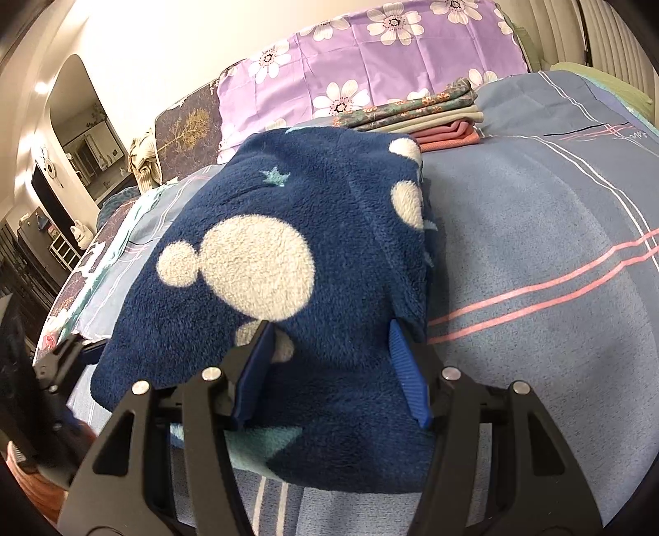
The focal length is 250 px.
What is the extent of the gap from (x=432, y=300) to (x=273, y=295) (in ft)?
0.305

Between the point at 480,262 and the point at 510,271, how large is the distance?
0.86 inches

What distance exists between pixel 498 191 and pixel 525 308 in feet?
0.371

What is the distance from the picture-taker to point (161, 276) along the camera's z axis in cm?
12.7

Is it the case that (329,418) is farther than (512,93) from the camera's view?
No

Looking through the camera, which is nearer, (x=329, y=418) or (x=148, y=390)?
(x=148, y=390)

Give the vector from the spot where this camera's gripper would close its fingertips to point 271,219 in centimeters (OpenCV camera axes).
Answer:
(-3.4, -6.0, 0.9)

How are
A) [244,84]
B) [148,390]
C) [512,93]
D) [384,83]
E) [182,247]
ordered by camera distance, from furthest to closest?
1. [244,84]
2. [384,83]
3. [512,93]
4. [182,247]
5. [148,390]

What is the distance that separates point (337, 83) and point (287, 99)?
0.222 m

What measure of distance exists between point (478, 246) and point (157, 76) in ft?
6.118

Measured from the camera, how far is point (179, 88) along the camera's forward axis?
1.029m

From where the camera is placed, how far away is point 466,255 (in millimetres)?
151

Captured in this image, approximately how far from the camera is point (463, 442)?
1.81 inches

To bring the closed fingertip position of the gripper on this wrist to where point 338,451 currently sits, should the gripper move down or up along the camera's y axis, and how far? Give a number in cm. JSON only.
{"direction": "down", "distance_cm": 3.9}

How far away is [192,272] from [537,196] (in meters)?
0.250

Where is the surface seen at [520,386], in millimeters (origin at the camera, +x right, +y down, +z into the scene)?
(65, 43, 60)

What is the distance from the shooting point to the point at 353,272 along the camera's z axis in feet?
0.396

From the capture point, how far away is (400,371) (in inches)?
3.76

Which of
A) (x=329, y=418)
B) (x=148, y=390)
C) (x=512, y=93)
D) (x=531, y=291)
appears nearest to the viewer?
(x=148, y=390)

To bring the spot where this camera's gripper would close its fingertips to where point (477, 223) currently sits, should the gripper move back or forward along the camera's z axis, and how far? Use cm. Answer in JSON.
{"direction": "forward", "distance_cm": 3.5}

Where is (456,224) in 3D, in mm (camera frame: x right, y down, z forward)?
(96, -28, 174)

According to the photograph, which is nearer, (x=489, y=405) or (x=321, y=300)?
(x=489, y=405)

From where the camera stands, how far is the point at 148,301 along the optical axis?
0.116m

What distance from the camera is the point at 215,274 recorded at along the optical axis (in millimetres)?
128

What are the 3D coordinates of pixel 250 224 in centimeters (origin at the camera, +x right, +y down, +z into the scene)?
(-4.6, -2.1, 13.9)

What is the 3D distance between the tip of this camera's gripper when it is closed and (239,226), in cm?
7.9

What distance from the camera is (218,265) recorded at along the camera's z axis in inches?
5.12
